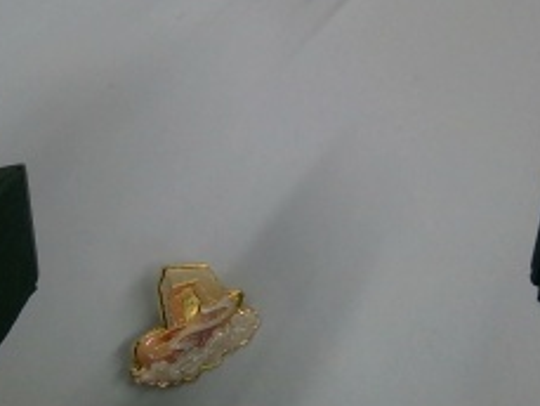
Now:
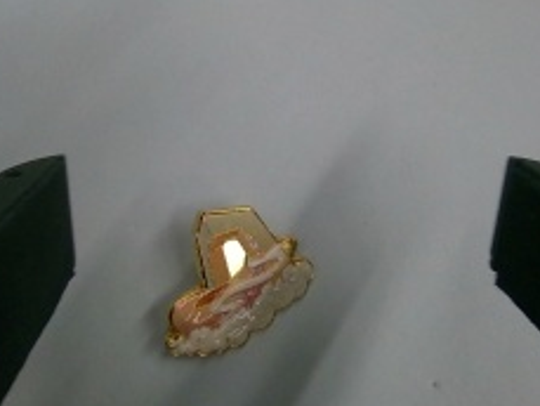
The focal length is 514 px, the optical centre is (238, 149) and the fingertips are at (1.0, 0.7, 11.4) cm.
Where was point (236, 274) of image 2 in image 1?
[191, 319]
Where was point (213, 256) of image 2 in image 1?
[172, 302]
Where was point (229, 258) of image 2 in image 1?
[185, 305]
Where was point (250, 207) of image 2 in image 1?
[205, 264]
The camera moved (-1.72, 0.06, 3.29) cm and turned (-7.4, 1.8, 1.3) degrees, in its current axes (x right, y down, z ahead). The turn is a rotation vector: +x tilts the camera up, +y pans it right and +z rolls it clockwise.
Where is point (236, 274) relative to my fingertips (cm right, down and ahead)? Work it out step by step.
In image 1: (191, 319)
Lens distortion: small
Without the rotation = (191, 319) rotated by (7.4, -1.8, -1.3) degrees = (180, 250)
Disparity in x = 180 - 236 = -56 px
Pixels from centre = 180 - 238 = -58 px
Depth = (focal length * move right - pixels from centre * move ahead) / disparity = (514 * (-1.72) - (-58) * 3.29) / (-56) = (-884.08 - (-190.82)) / (-56) = -693.26 / (-56) = 12.4 cm
Right of the camera = (x - centre x) * depth / focal length = (236 - 238) * 12.4 / 514 = 0.0 cm
Down from the camera = (y - centre y) * depth / focal length = (274 - 149) * 12.4 / 514 = 3.0 cm
From the fingertips = (right, down, depth) - fingertips = (0.0, 3.0, 12.4) - (1.0, 0.7, 11.4) = (-1.0, 2.3, 1.0) cm
Is that point where the fingertips would close? no
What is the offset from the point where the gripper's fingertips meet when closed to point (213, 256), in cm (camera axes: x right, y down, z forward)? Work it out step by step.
In image 1: (172, 302)
Lens distortion: small
Without the rotation = (172, 302) rotated by (7.4, -1.8, -1.3) degrees = (160, 234)
Disparity in x = 160 - 213 = -53 px
Pixels from centre = 160 - 238 = -78 px
Depth = (focal length * move right - pixels from centre * move ahead) / disparity = (514 * (-1.72) - (-78) * 3.29) / (-53) = (-884.08 - (-256.62)) / (-53) = -627.46 / (-53) = 11.8 cm
Right of the camera = (x - centre x) * depth / focal length = (213 - 238) * 11.8 / 514 = -0.6 cm
Down from the camera = (y - centre y) * depth / focal length = (256 - 149) * 11.8 / 514 = 2.5 cm
From the fingertips = (right, down, depth) - fingertips = (-0.6, 2.5, 11.8) - (1.0, 0.7, 11.4) = (-1.6, 1.8, 0.4) cm
Is that point where the fingertips would close? maybe
